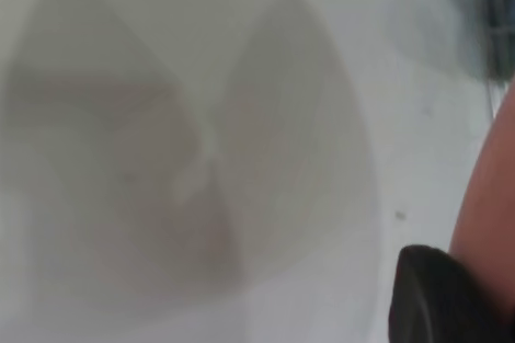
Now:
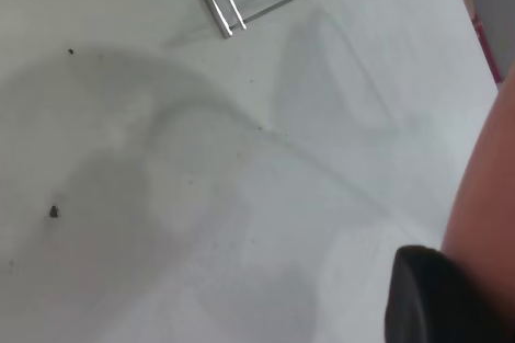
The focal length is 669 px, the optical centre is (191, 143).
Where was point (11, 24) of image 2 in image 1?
[404, 71]
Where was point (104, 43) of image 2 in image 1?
[439, 108]
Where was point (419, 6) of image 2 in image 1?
out of view
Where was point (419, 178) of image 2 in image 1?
out of view
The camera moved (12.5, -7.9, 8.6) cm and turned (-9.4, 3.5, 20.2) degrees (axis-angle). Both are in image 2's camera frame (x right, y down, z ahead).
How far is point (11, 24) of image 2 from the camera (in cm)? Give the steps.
Match in image 1: (404, 71)
Lens distortion: small
Without the rotation = (404, 71) rotated by (9.4, -3.5, -20.2) degrees = (310, -104)
Shift in x = 310 - 11 = 299 px
Pixels from centre = 310 - 191 = 119 px
Depth = (focal length * move right - pixels from centre * move ahead) / shift = (669 * 12.5 - 119 * 8.6) / 299 = (8362.5 - 1023.4) / 299 = 7339.1 / 299 = 24.5 cm
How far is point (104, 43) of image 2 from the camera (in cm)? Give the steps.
Match in image 1: (439, 108)
Lens distortion: small
Without the rotation = (439, 108) rotated by (9.4, -3.5, -20.2) degrees = (355, -78)
Shift in x = 355 - 104 = 251 px
Pixels from centre = 355 - 191 = 164 px
Depth = (focal length * move right - pixels from centre * move ahead) / shift = (669 * 12.5 - 164 * 8.6) / 251 = (8362.5 - 1410.4) / 251 = 6952.1 / 251 = 27.7 cm
